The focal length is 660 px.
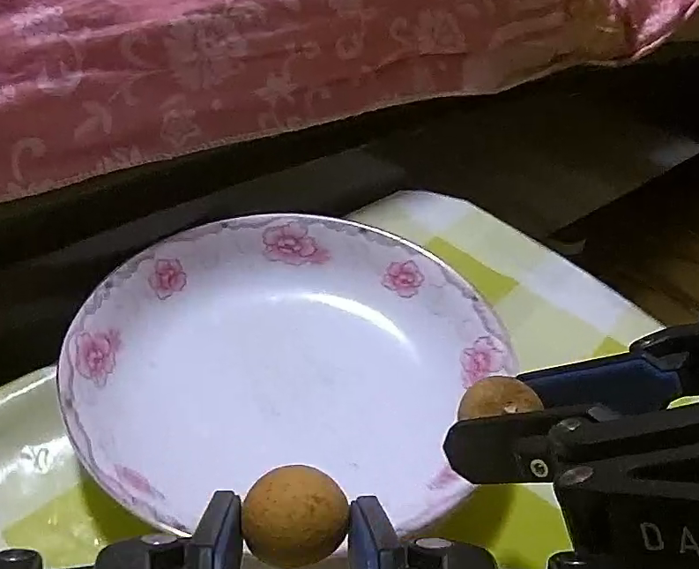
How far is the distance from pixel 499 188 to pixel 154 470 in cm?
35.2

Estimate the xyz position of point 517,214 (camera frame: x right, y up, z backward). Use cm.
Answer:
(13.9, 5.9, -53.0)

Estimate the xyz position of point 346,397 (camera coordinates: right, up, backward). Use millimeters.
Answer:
(-1, -48, -276)

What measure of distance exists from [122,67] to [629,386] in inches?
9.30

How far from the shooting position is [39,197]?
269 mm

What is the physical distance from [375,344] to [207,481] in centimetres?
10.2

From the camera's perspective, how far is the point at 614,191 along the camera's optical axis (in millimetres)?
664

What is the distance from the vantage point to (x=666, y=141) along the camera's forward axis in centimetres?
72.8

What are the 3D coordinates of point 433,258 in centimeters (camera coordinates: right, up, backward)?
(3.9, 1.3, -30.8)

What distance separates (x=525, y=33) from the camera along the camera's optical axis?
0.44 meters

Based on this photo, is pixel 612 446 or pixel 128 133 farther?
pixel 128 133

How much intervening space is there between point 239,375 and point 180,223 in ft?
0.27

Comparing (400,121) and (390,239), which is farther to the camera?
(400,121)

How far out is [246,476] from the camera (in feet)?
0.78

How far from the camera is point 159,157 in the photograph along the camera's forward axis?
296mm

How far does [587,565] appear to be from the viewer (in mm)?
95

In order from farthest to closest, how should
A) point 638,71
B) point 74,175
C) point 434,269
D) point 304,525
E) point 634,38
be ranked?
1. point 638,71
2. point 634,38
3. point 434,269
4. point 74,175
5. point 304,525

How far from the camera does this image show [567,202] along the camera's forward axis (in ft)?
1.93

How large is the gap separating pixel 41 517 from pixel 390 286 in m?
0.19

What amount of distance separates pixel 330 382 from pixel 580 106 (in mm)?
380

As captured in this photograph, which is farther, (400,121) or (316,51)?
(400,121)

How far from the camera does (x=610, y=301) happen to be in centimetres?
35.1

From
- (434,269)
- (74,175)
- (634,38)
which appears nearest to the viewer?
(74,175)
